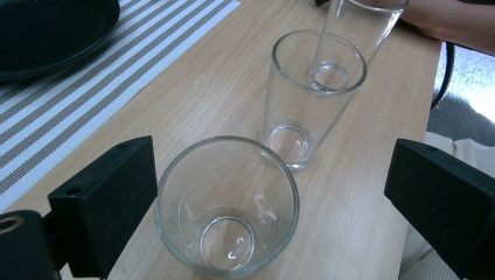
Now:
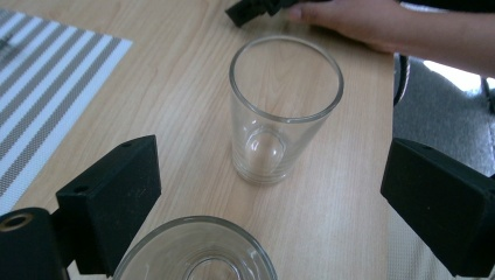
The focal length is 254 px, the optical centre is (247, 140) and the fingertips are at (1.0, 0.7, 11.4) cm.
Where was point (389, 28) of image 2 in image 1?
[440, 14]
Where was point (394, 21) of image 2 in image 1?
[444, 8]
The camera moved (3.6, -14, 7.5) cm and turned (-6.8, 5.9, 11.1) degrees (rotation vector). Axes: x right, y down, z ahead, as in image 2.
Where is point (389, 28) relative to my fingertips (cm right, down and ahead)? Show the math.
In image 1: (440, 14)
Lens distortion: small
Corrected for the turn = (440, 14) rotated by (6.8, -5.9, -11.1) degrees = (384, -50)
Shift in y = -50 - 28 = -78 px
Pixels from centre = -50 - 140 = -190 px
Depth = (focal length × move down - pixels from centre × move ahead) / shift = (254 × (-14) - (-190) × 7.5) / (-78) = (-3556 - (-1425)) / (-78) = -2131 / (-78) = 27.3 cm
Right of the camera = (x - centre x) × depth / focal length = (389 - 247) × 27.3 / 254 = 15.3 cm
Down from the camera = (y - centre y) × depth / focal length = (28 - 140) × 27.3 / 254 = -12.0 cm
Offset = (right, down, depth) - fingertips = (15.3, -12.0, 27.3) - (1.0, 0.7, 11.4) = (14.3, -12.7, 15.9) cm
Is that point where the fingertips would close? no
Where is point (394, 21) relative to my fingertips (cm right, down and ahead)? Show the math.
In image 1: (444, 8)
Lens distortion: small
Corrected for the turn = (444, 8) rotated by (6.8, -5.9, -11.1) degrees = (387, -57)
Shift in y = -57 - 21 = -78 px
Pixels from centre = -57 - 140 = -197 px
Depth = (focal length × move down - pixels from centre × move ahead) / shift = (254 × (-14) - (-197) × 7.5) / (-78) = (-3556 - (-1477.5)) / (-78) = -2078.5 / (-78) = 26.6 cm
Right of the camera = (x - centre x) × depth / focal length = (394 - 247) × 26.6 / 254 = 15.4 cm
Down from the camera = (y - centre y) × depth / focal length = (21 - 140) × 26.6 / 254 = -12.5 cm
Offset = (right, down, depth) - fingertips = (15.4, -12.5, 26.6) - (1.0, 0.7, 11.4) = (14.4, -13.2, 15.2) cm
Is that point where the fingertips would close? no
